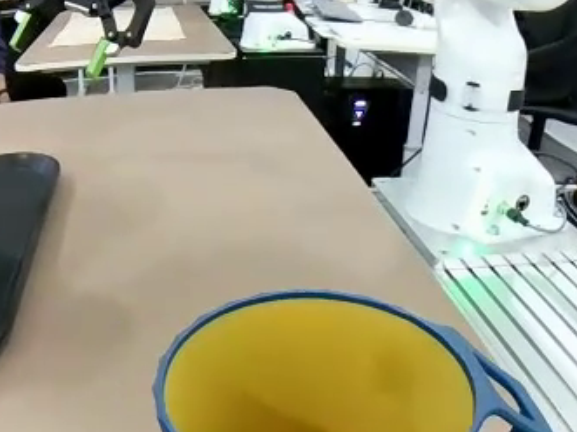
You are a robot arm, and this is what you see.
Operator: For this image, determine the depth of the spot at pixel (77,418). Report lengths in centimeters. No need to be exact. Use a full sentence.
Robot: The z-distance from the camera to the spot at pixel (77,418) is 28 cm.
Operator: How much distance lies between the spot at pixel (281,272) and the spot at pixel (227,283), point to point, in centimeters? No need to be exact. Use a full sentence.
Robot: The segment joining the spot at pixel (281,272) and the spot at pixel (227,283) has a length of 4 cm.
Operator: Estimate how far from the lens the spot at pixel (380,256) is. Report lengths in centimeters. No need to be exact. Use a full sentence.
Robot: Relative to the camera, the spot at pixel (380,256) sits at a depth of 45 cm.
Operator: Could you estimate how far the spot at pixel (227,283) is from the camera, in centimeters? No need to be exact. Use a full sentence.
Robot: Along the camera's viewing axis, the spot at pixel (227,283) is 40 cm out.
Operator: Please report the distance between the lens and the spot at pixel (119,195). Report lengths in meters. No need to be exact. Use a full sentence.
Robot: In this image, the depth of the spot at pixel (119,195) is roughly 0.52 m.
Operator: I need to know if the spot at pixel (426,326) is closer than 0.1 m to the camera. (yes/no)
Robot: No.
